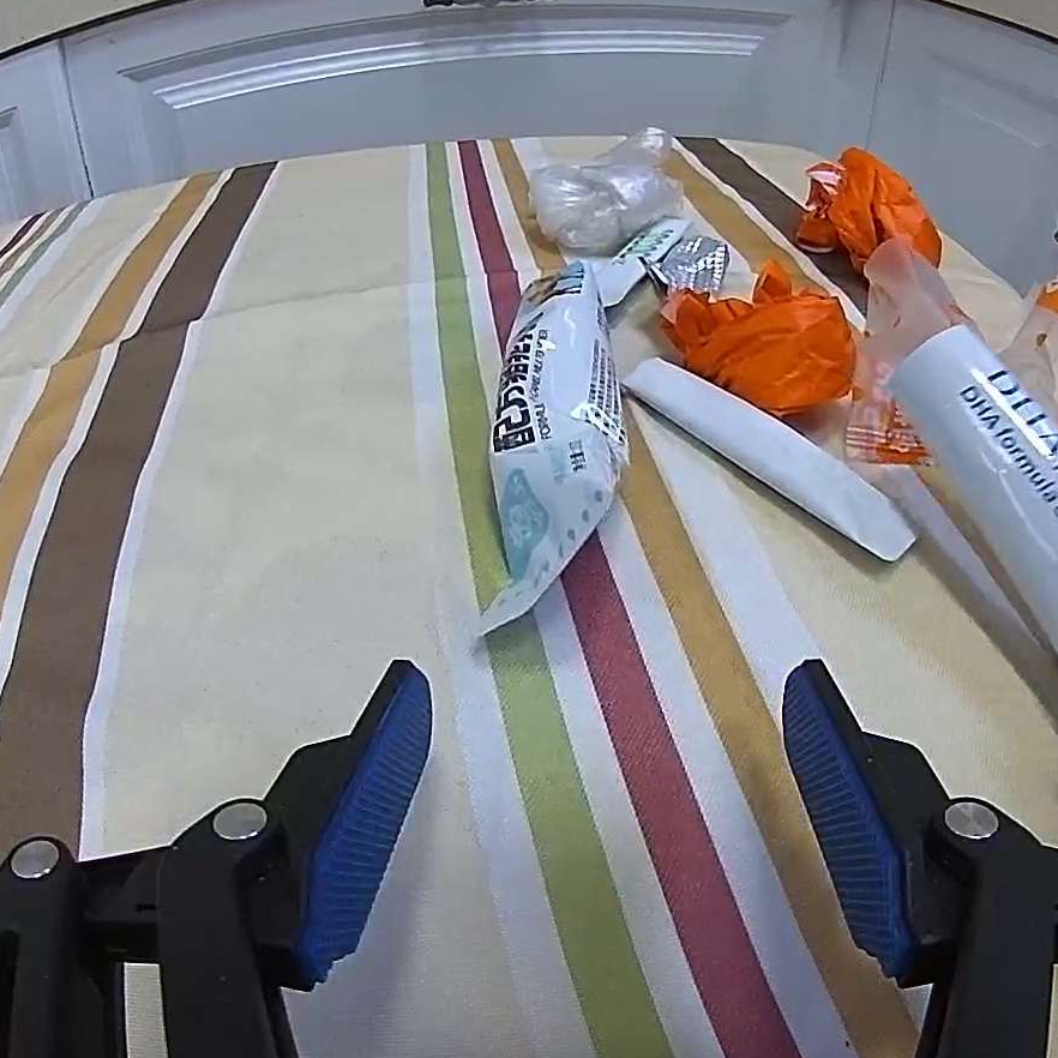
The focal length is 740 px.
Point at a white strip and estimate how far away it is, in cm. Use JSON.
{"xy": [776, 463], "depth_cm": 19.2}
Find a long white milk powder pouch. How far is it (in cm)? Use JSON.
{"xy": [1027, 487], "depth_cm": 15.1}
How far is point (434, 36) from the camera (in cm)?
57.2
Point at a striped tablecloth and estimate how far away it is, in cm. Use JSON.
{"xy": [128, 558], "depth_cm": 16.7}
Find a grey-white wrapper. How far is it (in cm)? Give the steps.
Pixel: (553, 426)
Endpoints: (490, 446), (628, 454)
Size in pixels = sqrt((628 - 490)^2 + (454 - 446)^2) = 138 px
True size: about 3.4 cm
Distance from the camera = focal length * true size / size in pixels = 740 * 3.4 / 138 = 18.2 cm
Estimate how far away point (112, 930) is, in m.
0.053
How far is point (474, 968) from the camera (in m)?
0.107
